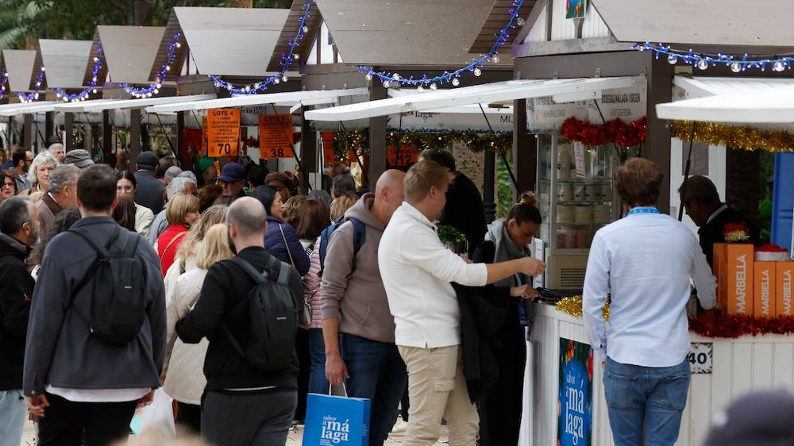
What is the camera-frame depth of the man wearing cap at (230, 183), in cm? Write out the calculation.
Opposite edges: (231, 162), (231, 203)
True size parallel to the image plane ≈ 34.7 cm
Apparent size = 203 - 162 = 41 px
Focal length ≈ 2610 px
Depth = focal length * true size / apparent size = 2610 * 34.7 / 41 = 2209.0 cm
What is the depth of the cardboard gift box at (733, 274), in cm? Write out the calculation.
Opposite edges: (734, 243), (732, 314)
True size parallel to the image plane ≈ 35.3 cm
Apparent size = sqrt((734 - 732)^2 + (314 - 243)^2) = 71 px
Depth = focal length * true size / apparent size = 2610 * 35.3 / 71 = 1297.6 cm
